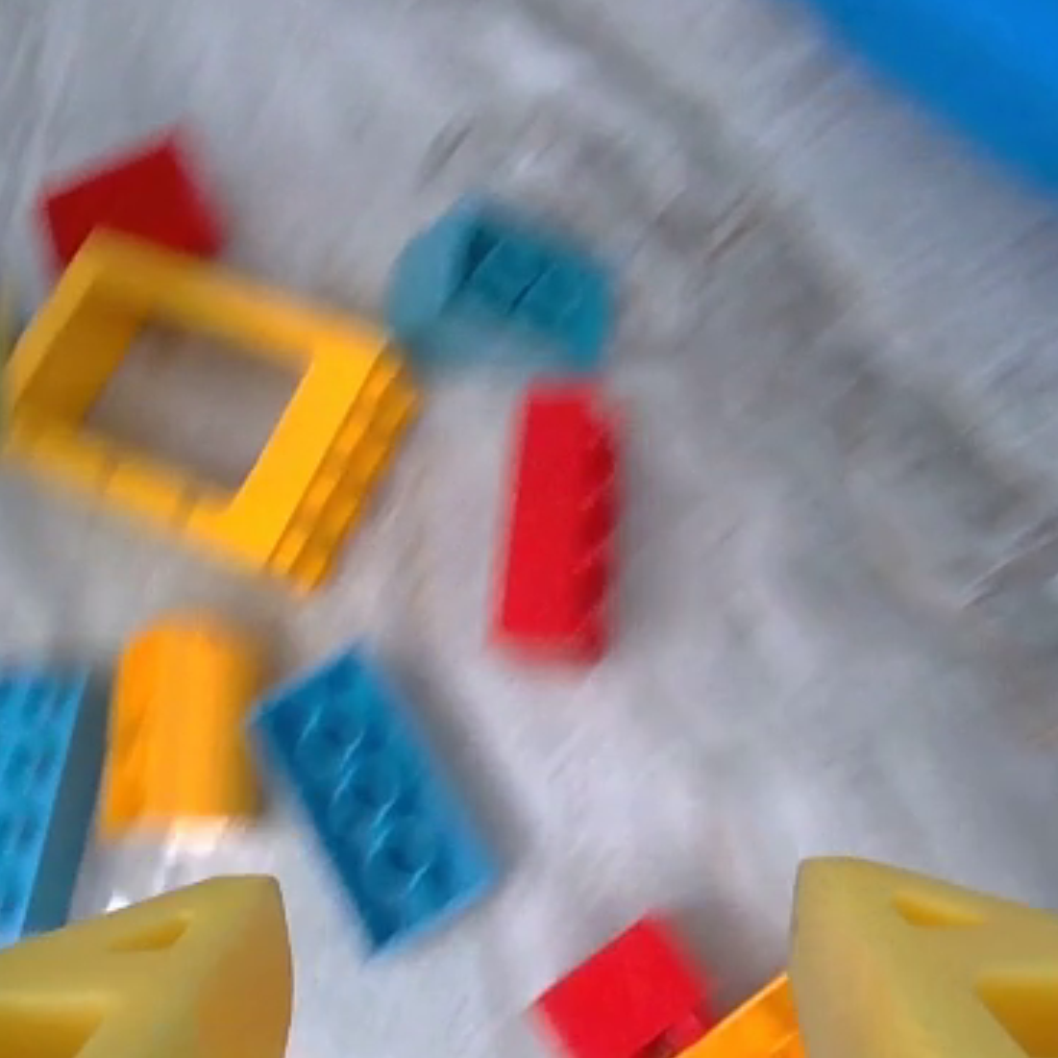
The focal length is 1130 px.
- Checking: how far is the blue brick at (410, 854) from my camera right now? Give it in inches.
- Roughly 9.8 inches
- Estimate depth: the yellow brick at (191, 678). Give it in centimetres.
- Roughly 25.9 centimetres
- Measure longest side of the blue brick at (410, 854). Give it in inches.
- Roughly 2.5 inches
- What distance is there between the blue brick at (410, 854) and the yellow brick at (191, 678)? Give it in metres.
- Roughly 0.064 metres
